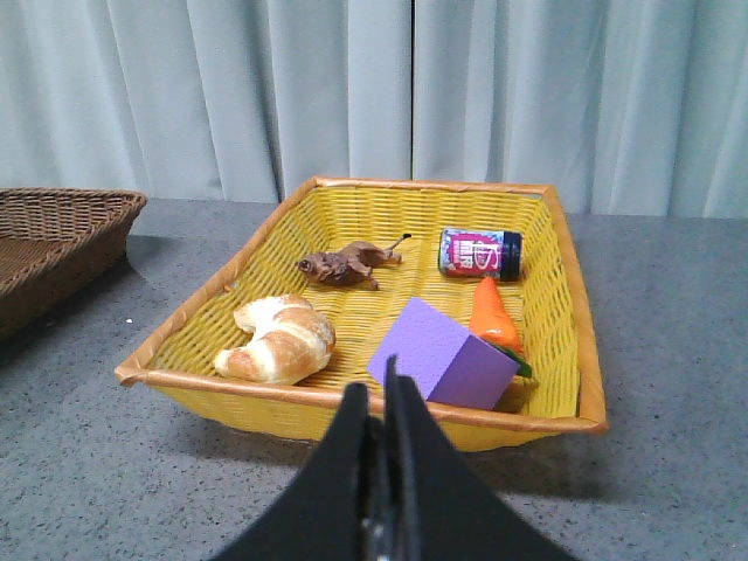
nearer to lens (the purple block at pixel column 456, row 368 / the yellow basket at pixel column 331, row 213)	purple block
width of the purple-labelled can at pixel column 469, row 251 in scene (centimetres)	4.3
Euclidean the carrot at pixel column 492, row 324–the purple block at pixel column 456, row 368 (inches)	4.0
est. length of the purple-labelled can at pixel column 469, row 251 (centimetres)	7.8
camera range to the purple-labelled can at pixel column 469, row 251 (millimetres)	555
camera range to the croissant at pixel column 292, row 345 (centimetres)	40.9
